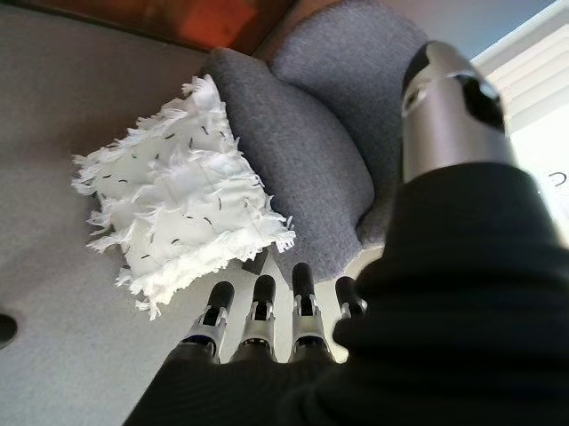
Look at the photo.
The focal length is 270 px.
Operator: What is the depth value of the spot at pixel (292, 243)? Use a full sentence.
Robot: In this image, the depth of the spot at pixel (292, 243) is roughly 596mm.
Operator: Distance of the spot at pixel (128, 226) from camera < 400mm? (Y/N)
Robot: N
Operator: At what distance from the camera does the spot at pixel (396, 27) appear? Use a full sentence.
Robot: The scene depth at the spot at pixel (396, 27) is 828mm.
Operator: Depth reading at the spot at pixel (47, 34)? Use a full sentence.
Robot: The range from the camera to the spot at pixel (47, 34) is 759mm.
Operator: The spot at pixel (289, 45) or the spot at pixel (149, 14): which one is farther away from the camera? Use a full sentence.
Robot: Seen from the camera, of the spot at pixel (289, 45) and the spot at pixel (149, 14) the further one is the spot at pixel (149, 14).
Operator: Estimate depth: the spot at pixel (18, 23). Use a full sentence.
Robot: The scene depth at the spot at pixel (18, 23) is 715mm.
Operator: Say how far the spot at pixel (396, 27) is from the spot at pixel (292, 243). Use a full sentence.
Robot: Taking depth into account, the spot at pixel (396, 27) and the spot at pixel (292, 243) are 739mm apart.
